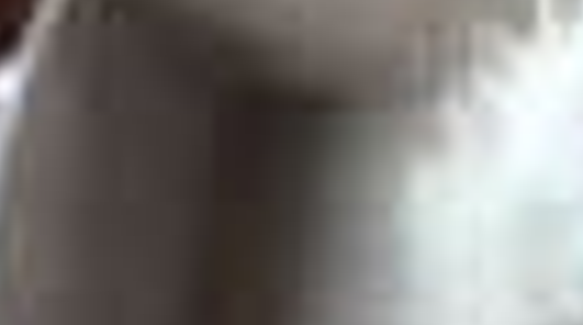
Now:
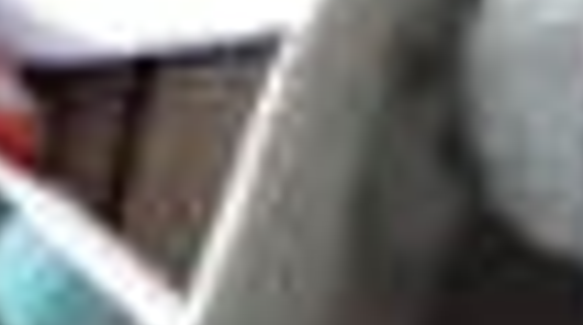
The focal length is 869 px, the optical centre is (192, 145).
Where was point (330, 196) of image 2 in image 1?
out of view
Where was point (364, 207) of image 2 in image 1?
out of view
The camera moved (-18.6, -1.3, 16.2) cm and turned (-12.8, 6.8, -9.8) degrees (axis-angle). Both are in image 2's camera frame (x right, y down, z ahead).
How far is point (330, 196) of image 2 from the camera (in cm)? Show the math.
In image 1: out of view, so can't triangulate
Estimated depth ~ 24.7 cm
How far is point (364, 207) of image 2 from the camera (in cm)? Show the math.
In image 1: out of view, so can't triangulate
Estimated depth ~ 26.3 cm
